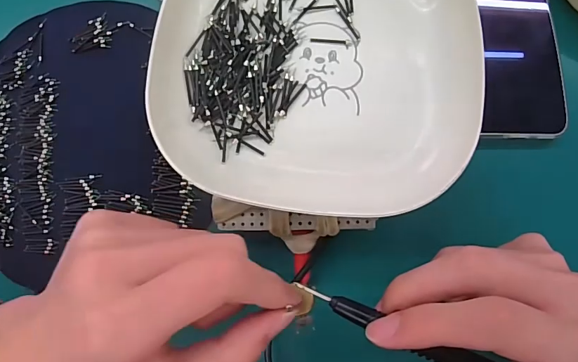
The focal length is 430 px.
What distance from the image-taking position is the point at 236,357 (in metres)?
0.157

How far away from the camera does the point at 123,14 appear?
23.9 cm

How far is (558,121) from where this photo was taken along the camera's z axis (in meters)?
0.221

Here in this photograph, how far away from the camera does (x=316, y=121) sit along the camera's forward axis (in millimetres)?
199

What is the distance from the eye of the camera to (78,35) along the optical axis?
0.239m

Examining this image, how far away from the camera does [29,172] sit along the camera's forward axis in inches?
9.11

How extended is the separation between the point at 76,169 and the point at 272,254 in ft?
0.407

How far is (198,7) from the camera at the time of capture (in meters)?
0.198

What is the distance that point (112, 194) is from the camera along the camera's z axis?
23.1 cm

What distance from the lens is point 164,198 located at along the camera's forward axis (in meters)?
0.232

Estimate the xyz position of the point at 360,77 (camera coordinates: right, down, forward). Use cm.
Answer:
(3.4, -4.9, 20.0)

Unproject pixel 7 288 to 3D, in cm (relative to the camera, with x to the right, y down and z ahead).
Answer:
(-17.9, 7.2, 23.1)

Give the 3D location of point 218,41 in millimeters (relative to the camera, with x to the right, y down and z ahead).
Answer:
(-34, -69, 204)
